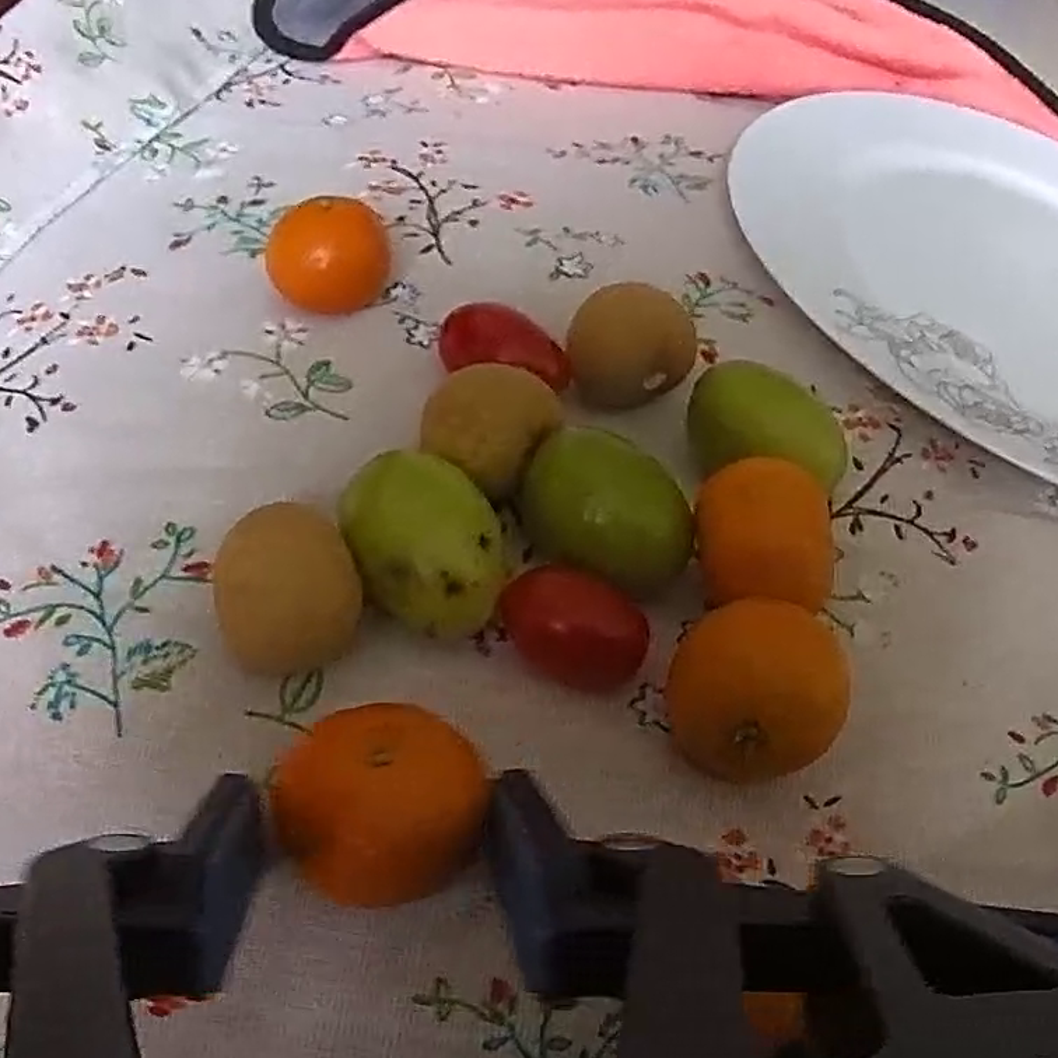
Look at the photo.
Does the orange at pixel <378, 802> have a width larger than 10 mm?
Answer:
Yes.
In comparison with the empty white plate at pixel <1012, 281>, is the pink cloth at pixel <676, 16> positioned left or right in the photo?
Answer:
Left.
With respect to the pink cloth at pixel <676, 16>, is the orange at pixel <378, 802> on the right or the left as seen in the photo?
Answer:
Left.
From what you can see on screen, is the orange at pixel <378, 802> up or down from the pink cloth at pixel <676, 16>?
Answer:
Down.
Relative to where the empty white plate at pixel <1012, 281> is, is the orange at pixel <378, 802> closer to the lens or farther from it?
Answer:
Closer.
Down or up: in the picture, where is the empty white plate at pixel <1012, 281> compared with the orange at pixel <378, 802>?
Answer:
Up.
Destination is the pink cloth at pixel <676, 16>. Moving the orange at pixel <378, 802> there: closer to the camera or farther from the camera?
Answer:
Farther.
